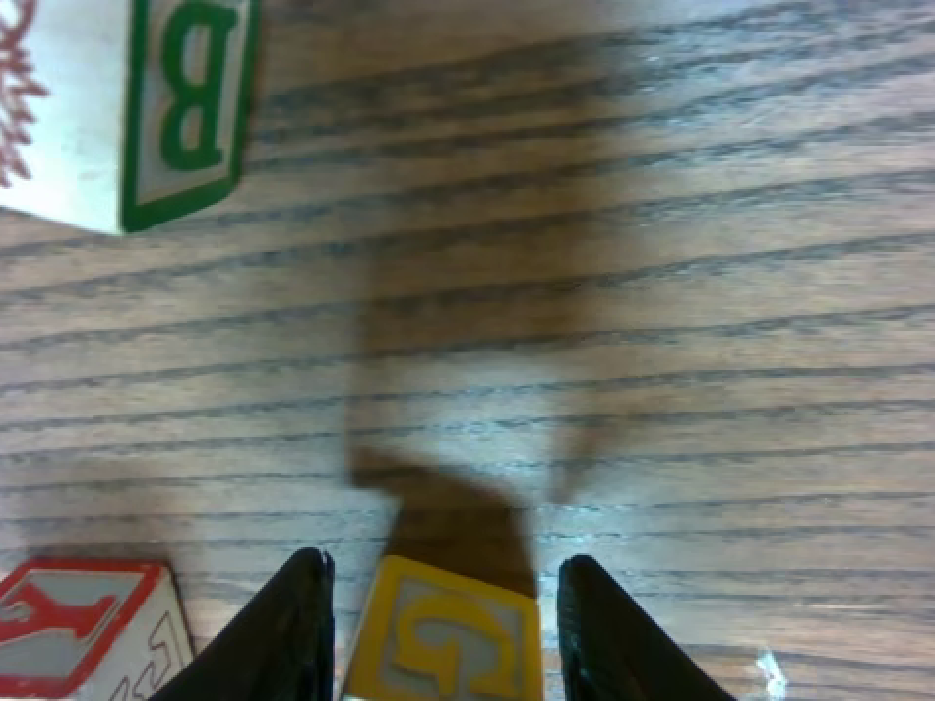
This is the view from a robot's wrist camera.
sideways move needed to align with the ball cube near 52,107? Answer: 39 millimetres to the left.
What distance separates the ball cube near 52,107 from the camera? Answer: Roughly 60 millimetres.
